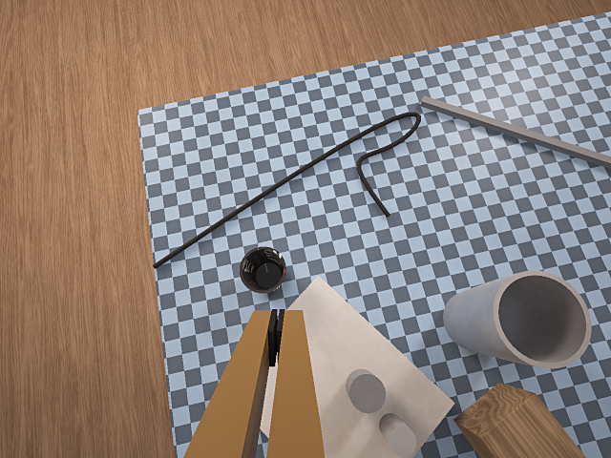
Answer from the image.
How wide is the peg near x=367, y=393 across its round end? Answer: 31 millimeters
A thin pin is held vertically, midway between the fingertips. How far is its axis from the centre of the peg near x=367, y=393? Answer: 81 millimeters
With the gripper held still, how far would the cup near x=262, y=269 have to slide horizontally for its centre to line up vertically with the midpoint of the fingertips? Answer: 66 millimeters
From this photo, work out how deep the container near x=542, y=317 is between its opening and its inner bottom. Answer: 117 millimeters
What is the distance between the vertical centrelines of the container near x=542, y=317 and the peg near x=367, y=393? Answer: 138 millimeters
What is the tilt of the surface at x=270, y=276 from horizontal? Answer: 0 deg
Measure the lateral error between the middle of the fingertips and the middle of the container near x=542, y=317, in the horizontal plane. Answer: 182 millimeters
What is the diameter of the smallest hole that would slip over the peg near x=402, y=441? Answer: 22 millimeters
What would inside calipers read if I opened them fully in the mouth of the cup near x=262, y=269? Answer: 41 millimeters
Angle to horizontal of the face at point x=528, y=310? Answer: 88 deg
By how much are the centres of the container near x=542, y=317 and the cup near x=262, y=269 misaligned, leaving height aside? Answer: 225 millimeters
